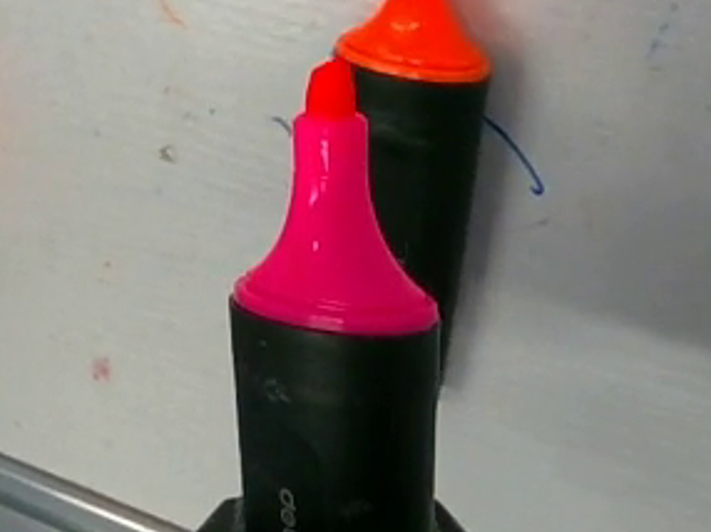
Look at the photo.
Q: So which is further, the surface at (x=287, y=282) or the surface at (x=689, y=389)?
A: the surface at (x=689, y=389)
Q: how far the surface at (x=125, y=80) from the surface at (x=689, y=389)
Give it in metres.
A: 0.130 m
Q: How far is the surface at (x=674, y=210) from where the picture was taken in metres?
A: 0.168 m
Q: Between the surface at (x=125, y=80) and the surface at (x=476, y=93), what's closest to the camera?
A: the surface at (x=476, y=93)
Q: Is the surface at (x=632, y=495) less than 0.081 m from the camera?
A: no
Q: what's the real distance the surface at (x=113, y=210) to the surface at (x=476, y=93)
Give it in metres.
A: 0.100 m
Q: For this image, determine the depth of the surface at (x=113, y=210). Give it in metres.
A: 0.227 m
